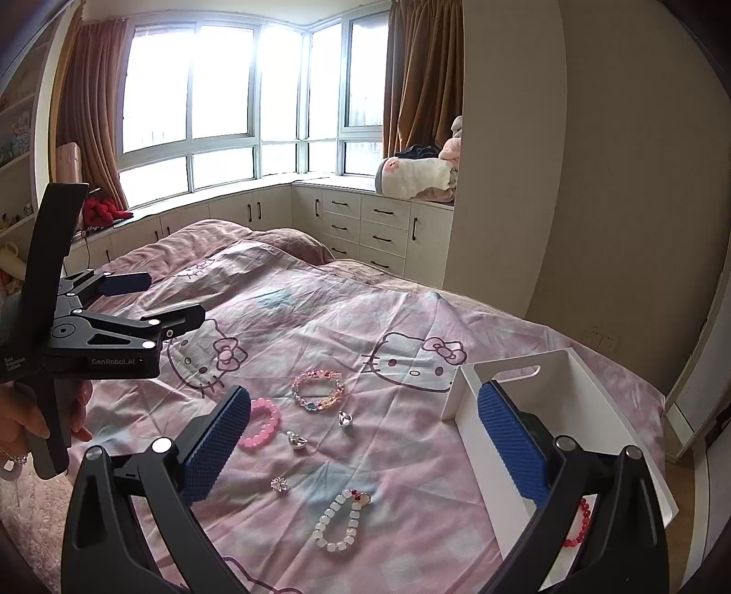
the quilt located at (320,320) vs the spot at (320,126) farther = The spot at (320,126)
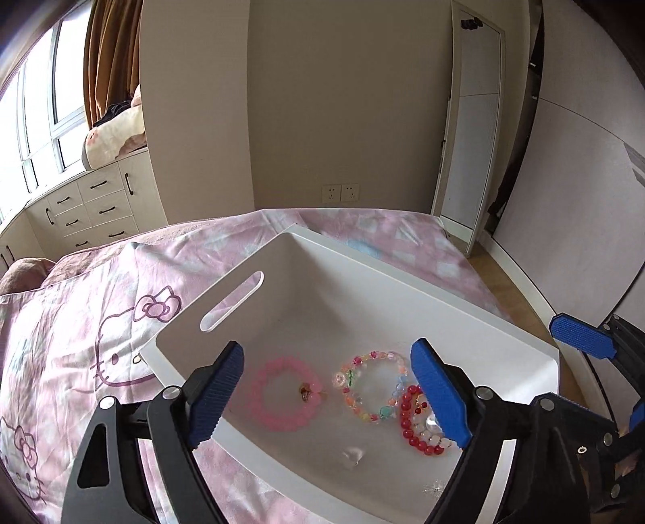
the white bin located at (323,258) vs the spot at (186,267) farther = The spot at (186,267)
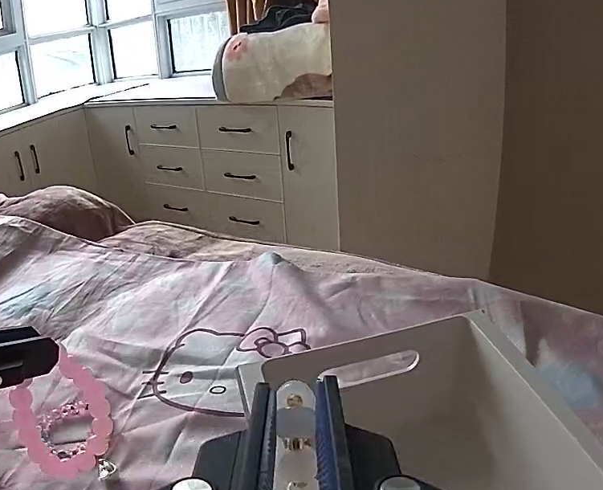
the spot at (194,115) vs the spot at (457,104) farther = The spot at (194,115)
